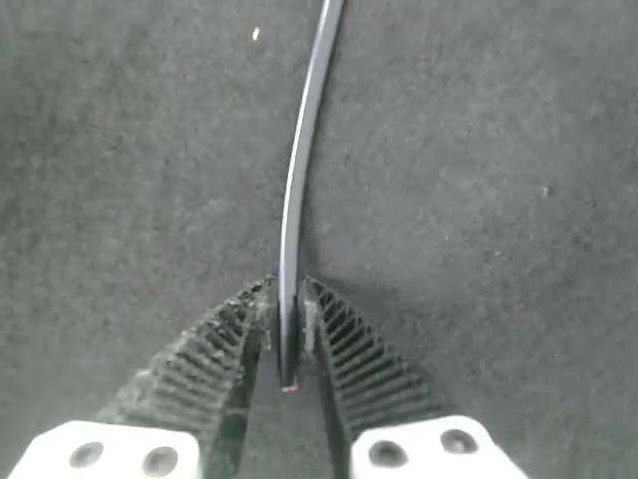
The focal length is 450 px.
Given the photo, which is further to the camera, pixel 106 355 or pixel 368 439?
pixel 106 355

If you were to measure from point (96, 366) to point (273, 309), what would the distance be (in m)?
0.05

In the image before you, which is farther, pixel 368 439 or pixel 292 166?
pixel 292 166

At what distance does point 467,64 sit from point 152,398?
9.6 centimetres

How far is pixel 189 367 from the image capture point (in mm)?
91

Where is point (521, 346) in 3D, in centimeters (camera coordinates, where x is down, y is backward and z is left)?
(3.1, -12.3, -5.6)

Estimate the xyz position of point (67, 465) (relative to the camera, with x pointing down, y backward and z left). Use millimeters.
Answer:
(35, -68, 37)

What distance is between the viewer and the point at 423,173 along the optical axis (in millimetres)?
109

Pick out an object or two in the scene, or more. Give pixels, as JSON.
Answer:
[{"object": "thin black cable", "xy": [301, 169]}]

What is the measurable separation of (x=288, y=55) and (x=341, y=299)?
58 millimetres

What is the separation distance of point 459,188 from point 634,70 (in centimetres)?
4.7

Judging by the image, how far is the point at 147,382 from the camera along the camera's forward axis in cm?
8.8

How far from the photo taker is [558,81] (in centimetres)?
10.4

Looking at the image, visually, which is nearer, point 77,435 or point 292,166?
point 77,435

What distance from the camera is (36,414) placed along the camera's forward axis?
0.13 metres

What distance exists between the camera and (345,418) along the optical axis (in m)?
0.08

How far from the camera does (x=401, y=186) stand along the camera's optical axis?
11.0cm

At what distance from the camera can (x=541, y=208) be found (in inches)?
4.41
